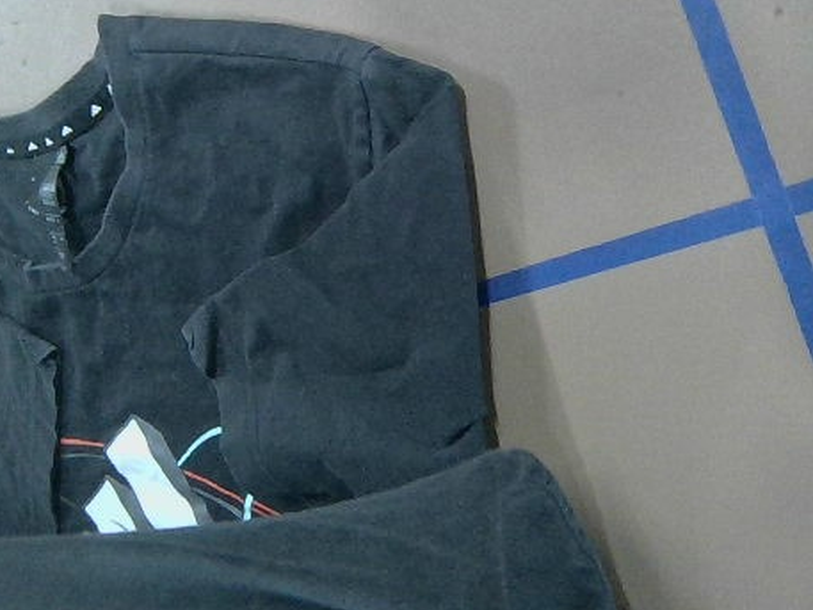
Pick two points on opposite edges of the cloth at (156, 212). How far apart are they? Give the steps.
True size ≈ 22.6 cm
Opposite edges: (140, 18), (178, 465)
Size in the image = √((178 - 140)² + (465 - 18)²) = 449 px
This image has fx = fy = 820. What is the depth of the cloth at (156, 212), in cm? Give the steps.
Depth = focal length · true size / size in the image = 820 · 22.6 / 449 = 41.3 cm
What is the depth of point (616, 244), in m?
0.292
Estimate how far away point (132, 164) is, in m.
0.402
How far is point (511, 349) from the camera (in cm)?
32.1
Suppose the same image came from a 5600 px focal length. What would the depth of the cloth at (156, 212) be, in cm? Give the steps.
Depth = focal length · true size / size in the image = 5600 · 22.6 / 449 = 281.9 cm
